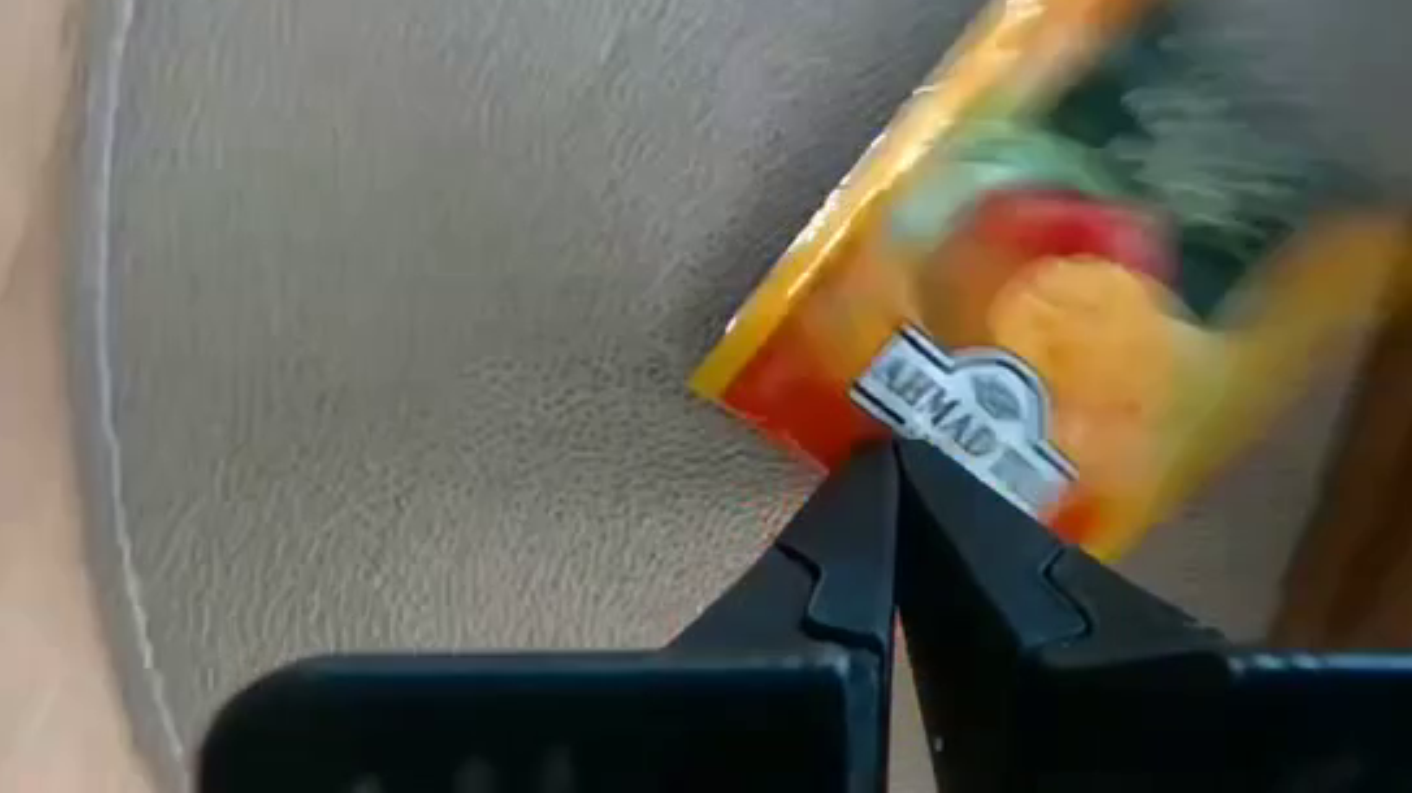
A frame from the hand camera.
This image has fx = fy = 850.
**Question:** Could you tell me the width of the red-and-yellow packet in centimeters?
**Answer:** Approx. 7.1 centimeters

**Question:** How much distance separates the camera from the red-and-yellow packet in centimeters?
**Answer:** Approx. 10.2 centimeters

